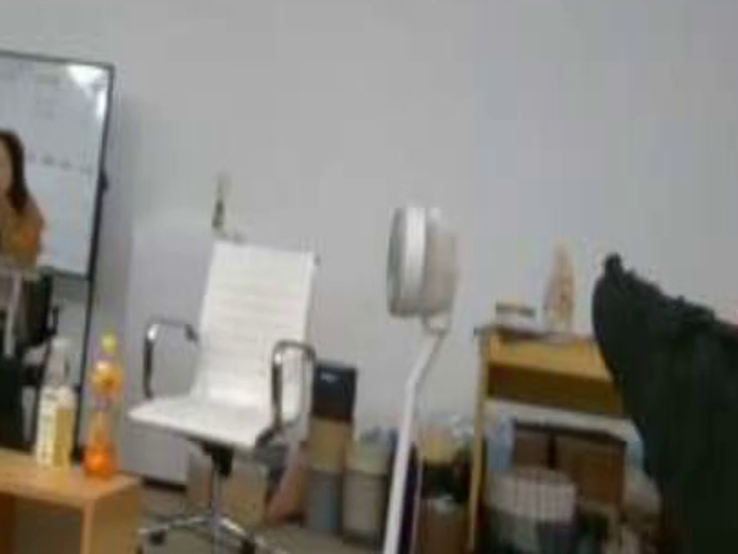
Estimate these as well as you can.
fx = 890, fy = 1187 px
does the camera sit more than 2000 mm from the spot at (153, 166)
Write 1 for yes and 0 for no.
1
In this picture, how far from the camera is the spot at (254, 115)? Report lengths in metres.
Its depth is about 4.714 m.
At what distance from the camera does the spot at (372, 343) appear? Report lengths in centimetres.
Estimated at 461.6 cm.
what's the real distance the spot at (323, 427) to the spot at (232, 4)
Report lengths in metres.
About 1.824 m apart.
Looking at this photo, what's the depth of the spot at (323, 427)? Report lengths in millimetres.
The camera is 4039 mm from the spot at (323, 427).
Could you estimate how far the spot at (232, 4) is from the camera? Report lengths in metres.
Roughly 4.739 m from the viewpoint.
